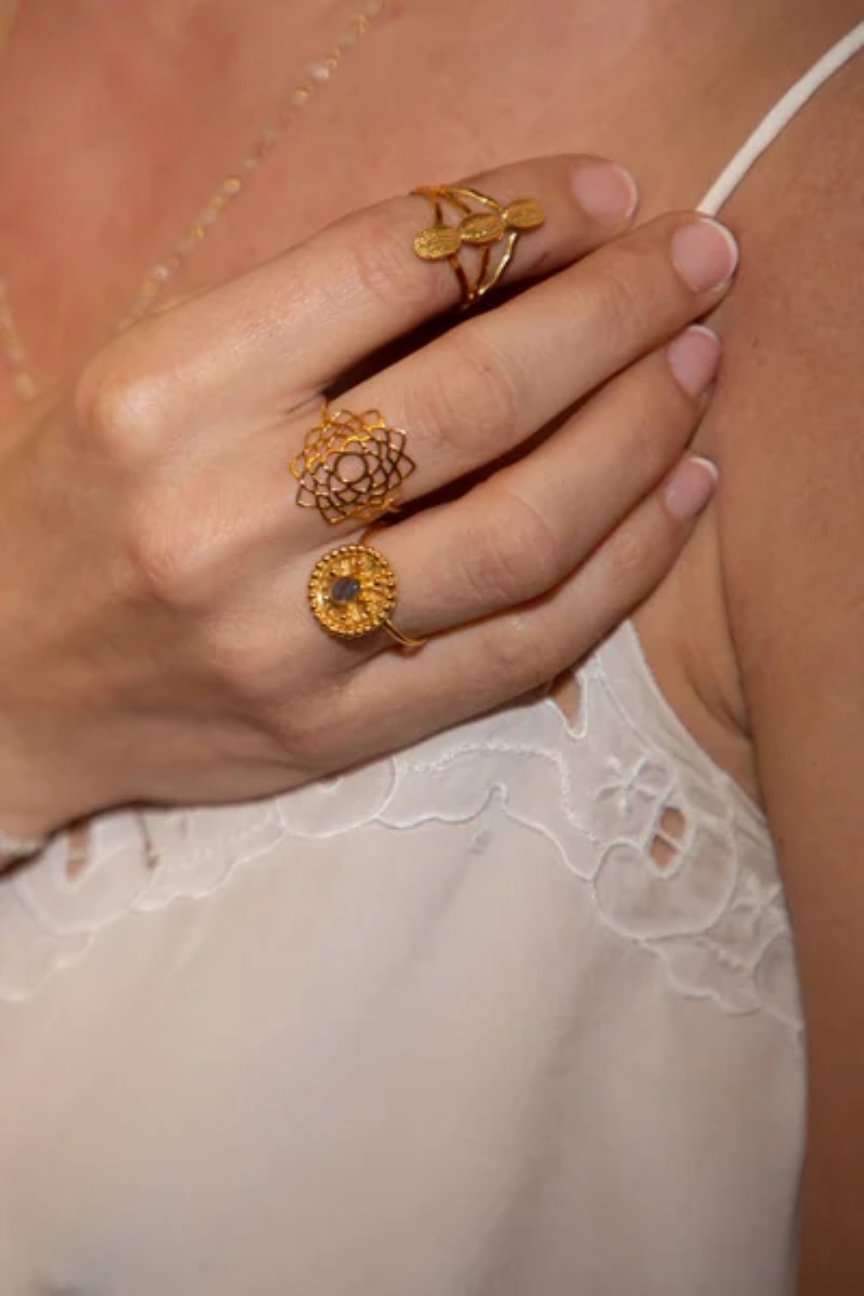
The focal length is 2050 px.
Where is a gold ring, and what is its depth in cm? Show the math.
Location: (474, 234)
Edge pixels: (415, 240), (545, 219)
Size in pixels = sqrt((545 - 415)^2 + (240 - 219)^2) = 132 px
Real size: about 2.1 cm
Distance from the camera = focal length * real size / size in pixels = 2050 * 2.1 / 132 = 32.6 cm
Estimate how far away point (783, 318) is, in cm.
32.7
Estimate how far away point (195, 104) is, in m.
0.395
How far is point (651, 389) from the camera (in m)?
0.333
